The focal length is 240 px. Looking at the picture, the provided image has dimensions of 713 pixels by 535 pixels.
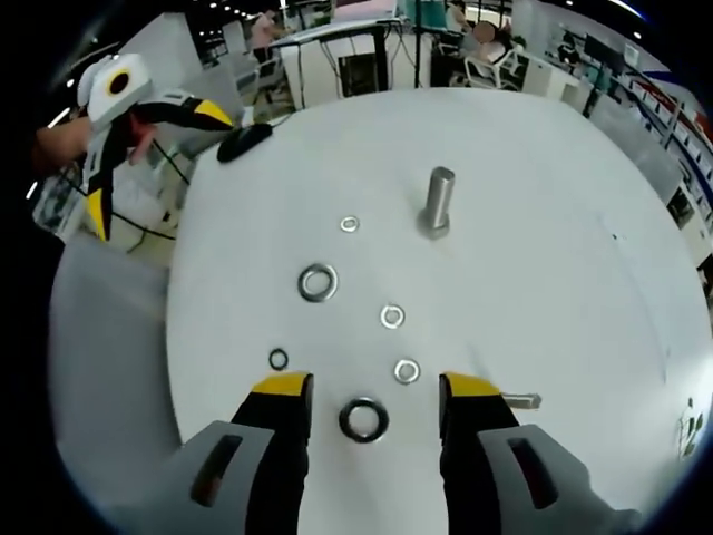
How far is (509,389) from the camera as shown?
0.141 meters

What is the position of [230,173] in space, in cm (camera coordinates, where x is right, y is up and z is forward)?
(-20.8, 15.3, 29.8)

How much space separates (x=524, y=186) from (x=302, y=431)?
1.076 ft

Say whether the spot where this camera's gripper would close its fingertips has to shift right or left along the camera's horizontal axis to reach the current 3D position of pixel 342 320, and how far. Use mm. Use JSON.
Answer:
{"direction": "left", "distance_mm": 21}

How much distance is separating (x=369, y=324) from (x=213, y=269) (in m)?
0.175

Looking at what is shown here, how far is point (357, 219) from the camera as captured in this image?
0.745ft

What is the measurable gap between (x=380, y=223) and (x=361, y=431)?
7.08 inches

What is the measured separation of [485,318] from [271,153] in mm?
351

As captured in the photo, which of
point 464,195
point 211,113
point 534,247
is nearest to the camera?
point 211,113

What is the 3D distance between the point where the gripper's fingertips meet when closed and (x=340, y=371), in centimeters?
4.4

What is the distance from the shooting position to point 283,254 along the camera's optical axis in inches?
8.46

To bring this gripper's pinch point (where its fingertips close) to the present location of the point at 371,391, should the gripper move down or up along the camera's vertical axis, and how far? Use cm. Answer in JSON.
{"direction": "down", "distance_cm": 2.3}

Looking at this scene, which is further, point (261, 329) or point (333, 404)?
point (261, 329)

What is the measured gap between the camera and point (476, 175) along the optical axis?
0.248 m

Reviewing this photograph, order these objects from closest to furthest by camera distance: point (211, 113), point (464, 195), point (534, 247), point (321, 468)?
point (321, 468) < point (211, 113) < point (534, 247) < point (464, 195)

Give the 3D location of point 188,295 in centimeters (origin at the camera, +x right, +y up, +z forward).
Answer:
(-19.0, -2.5, 20.3)

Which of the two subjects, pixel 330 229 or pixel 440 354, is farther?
pixel 330 229

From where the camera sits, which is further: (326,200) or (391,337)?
(326,200)

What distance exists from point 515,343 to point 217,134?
1.537 m

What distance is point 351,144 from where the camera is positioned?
294 mm

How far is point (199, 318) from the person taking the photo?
190mm

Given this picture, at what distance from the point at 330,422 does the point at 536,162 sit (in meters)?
0.418

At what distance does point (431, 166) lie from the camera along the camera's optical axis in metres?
0.259

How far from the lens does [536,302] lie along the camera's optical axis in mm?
170

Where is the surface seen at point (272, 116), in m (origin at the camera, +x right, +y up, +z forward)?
(-0.906, 1.526, 1.818)

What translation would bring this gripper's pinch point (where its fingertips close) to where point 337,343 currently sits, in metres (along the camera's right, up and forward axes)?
(-0.025, 0.008, 0.047)

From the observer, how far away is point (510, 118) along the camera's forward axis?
33.5cm
